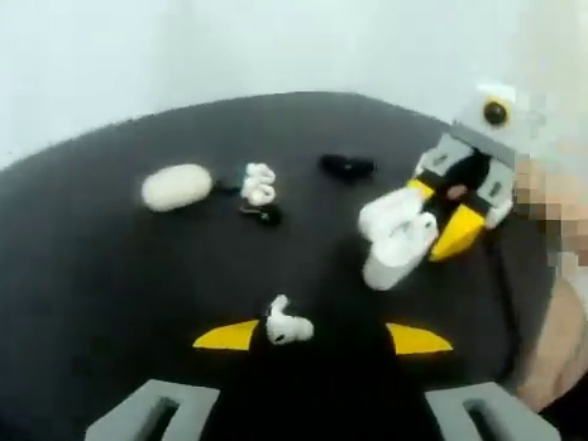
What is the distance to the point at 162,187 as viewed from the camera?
192 millimetres

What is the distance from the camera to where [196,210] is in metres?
0.21

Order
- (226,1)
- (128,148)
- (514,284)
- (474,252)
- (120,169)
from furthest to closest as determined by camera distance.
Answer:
1. (226,1)
2. (128,148)
3. (120,169)
4. (474,252)
5. (514,284)

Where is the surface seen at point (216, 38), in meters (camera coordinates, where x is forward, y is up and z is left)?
(0.488, 0.406, 0.188)

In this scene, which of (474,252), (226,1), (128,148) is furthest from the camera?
(226,1)

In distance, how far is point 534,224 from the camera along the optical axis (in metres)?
0.21

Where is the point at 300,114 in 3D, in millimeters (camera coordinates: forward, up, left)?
(487, 203, -9)

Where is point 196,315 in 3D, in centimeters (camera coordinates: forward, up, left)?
(13.2, -5.1, 5.3)

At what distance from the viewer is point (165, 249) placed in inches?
6.73

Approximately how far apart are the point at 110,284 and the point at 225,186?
0.14 m

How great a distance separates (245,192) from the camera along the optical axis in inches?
8.71

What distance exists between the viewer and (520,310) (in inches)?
4.93

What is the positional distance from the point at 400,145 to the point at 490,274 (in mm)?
265

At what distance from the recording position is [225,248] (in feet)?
0.58

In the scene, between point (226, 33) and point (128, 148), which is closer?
point (128, 148)

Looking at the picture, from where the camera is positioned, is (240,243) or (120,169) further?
(120,169)

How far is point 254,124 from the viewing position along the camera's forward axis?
0.41 metres

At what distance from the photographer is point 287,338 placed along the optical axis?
0.355 ft

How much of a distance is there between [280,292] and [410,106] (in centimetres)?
71.9

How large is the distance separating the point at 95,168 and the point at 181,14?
15.36 inches

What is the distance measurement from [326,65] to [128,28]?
1.860ft

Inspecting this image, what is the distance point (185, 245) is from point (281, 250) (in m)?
0.07

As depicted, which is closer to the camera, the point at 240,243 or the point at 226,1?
the point at 240,243
